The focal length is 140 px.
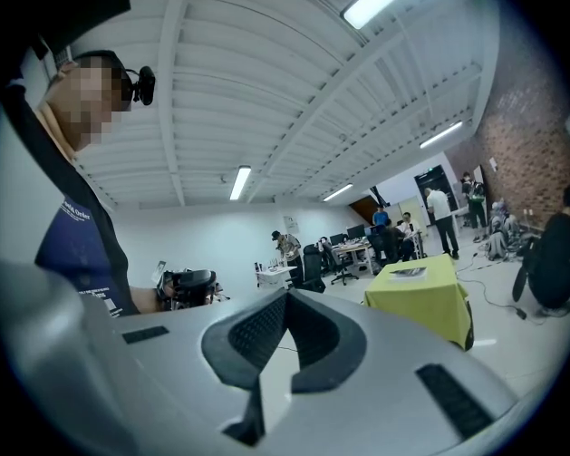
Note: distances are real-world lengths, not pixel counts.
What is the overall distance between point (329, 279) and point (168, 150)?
4.414 metres

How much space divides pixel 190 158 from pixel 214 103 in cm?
106.8

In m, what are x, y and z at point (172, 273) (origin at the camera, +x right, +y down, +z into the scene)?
(-0.247, 0.101, 0.247)

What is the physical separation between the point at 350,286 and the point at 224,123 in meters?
3.729

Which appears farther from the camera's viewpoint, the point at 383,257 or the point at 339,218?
the point at 339,218

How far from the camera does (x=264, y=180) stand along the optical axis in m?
2.859

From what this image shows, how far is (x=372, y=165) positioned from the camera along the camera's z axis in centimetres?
349.4

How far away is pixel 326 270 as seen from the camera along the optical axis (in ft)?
14.089

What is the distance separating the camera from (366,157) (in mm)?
3048

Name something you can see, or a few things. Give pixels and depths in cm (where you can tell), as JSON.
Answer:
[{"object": "book", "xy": [408, 273], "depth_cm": 71.3}, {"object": "table", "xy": [426, 305]}]

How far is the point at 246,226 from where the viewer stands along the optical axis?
3.643 m

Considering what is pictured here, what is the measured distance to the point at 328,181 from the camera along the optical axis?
164.20 inches

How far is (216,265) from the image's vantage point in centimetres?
302.4

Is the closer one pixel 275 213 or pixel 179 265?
pixel 179 265

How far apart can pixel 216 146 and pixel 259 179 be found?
4.053 ft

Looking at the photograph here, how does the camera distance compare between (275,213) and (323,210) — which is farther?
(323,210)

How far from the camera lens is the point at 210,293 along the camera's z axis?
26.5 centimetres

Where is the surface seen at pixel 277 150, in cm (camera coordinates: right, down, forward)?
(-12.9, -134.0, 219.0)
